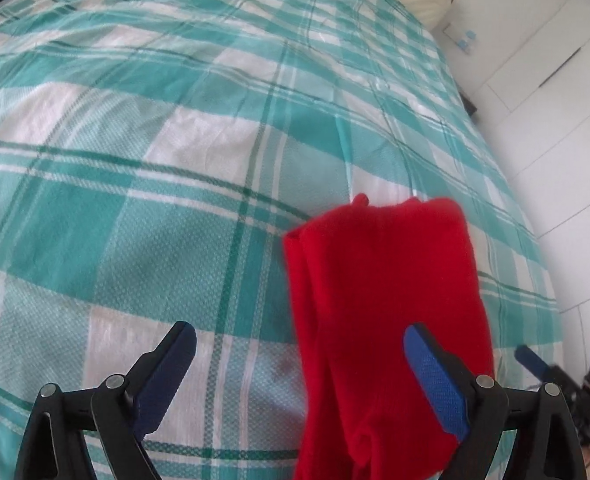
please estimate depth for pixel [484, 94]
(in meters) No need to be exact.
about 1.29 m

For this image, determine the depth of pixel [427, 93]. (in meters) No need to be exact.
about 0.59 m

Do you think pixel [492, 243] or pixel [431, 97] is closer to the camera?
pixel [492, 243]

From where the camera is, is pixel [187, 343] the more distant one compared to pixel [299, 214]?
nope

